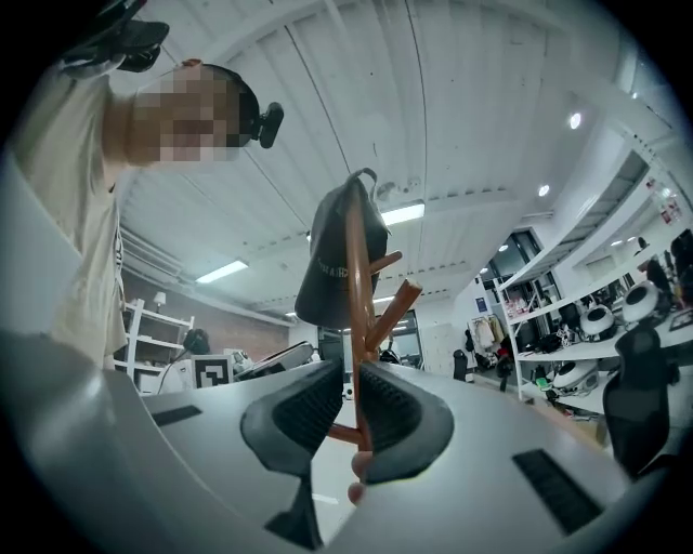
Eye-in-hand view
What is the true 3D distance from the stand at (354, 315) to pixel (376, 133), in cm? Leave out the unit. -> 117.3
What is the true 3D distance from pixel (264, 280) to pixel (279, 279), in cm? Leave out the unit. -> 33.2
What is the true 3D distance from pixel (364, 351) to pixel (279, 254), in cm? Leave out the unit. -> 228.4
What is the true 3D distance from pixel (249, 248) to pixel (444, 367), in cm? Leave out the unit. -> 513.4
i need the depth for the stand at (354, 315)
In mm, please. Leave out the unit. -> 194
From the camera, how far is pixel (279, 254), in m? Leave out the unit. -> 2.173
